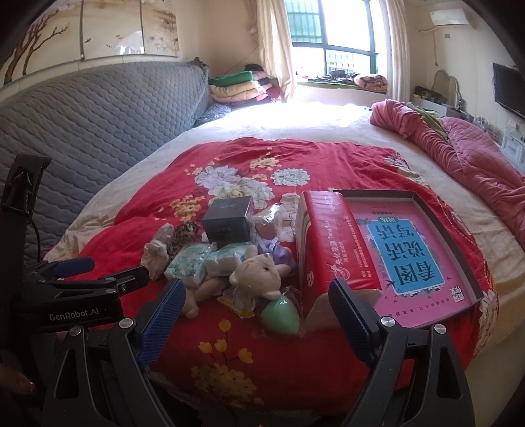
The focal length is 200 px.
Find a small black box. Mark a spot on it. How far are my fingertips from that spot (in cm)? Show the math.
Where the fingertips would meet: pixel (260, 281), depth: about 12.9 cm
Small black box: pixel (226, 220), depth: about 30.9 cm
Forward = object depth - fingertip depth = 30.9 - 12.9 = 18.0 cm
Right of the fingertips: about -5.0 cm
Down from the fingertips: about -4.4 cm
Total distance = sqrt(forward^2 + right^2 + down^2) = sqrt(18.0^2 + (-5.0)^2 + (-4.4)^2) = 19.2 cm
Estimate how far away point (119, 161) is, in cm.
69.6
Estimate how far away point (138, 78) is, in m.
0.739
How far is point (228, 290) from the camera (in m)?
0.256
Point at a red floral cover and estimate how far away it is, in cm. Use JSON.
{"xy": [219, 356], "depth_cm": 20.4}
